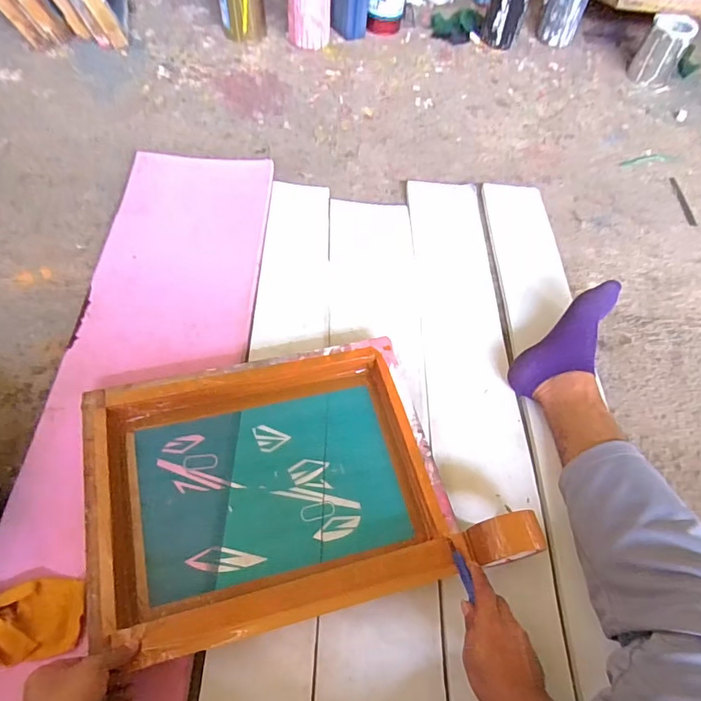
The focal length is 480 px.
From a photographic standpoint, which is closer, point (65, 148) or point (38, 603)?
point (38, 603)

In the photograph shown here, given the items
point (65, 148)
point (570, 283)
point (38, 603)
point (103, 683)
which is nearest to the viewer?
point (103, 683)

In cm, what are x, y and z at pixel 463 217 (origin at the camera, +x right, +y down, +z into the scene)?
(22.3, -25.3, 97.0)

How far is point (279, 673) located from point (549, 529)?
0.403m

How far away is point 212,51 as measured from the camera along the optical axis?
1.206m

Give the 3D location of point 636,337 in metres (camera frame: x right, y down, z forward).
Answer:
(0.510, -0.018, 0.845)

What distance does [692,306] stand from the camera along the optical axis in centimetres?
89.3

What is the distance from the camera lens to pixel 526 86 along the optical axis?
1234 mm

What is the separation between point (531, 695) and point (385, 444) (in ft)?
1.175

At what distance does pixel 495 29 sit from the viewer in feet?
4.191

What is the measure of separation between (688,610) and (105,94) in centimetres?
133.7

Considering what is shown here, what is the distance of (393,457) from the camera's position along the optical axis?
26.71 inches

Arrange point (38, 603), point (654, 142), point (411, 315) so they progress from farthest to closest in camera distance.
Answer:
point (654, 142)
point (411, 315)
point (38, 603)

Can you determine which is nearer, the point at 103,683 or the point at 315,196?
the point at 103,683

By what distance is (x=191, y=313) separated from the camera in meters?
0.814

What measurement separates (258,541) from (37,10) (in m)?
1.192

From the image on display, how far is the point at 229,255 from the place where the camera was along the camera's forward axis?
0.878 m

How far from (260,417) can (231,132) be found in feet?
2.205

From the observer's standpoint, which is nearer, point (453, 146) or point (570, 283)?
point (570, 283)

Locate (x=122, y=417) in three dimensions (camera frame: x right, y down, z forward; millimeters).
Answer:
(-323, 100, 677)

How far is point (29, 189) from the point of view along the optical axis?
94.6 cm

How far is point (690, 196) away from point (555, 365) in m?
0.635

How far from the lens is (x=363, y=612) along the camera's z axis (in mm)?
567
